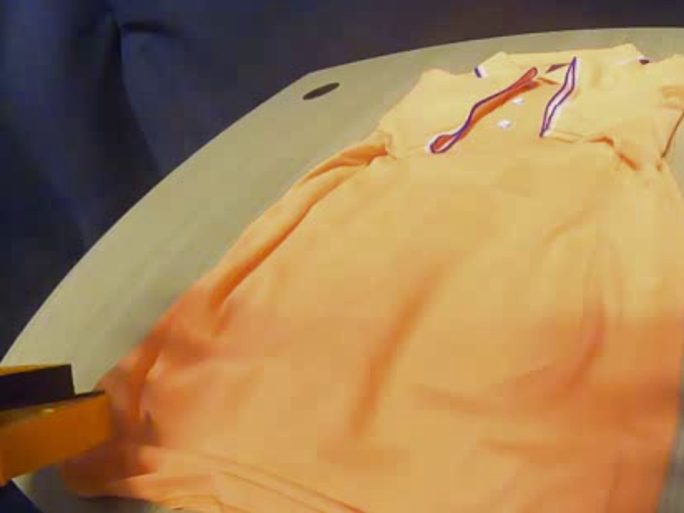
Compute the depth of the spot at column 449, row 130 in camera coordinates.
395 mm
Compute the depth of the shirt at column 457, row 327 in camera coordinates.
225 mm
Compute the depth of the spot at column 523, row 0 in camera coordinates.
614 mm
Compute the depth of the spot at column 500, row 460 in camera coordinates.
164 mm
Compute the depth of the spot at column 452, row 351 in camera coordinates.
216 mm
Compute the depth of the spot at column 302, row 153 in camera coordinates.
518 mm
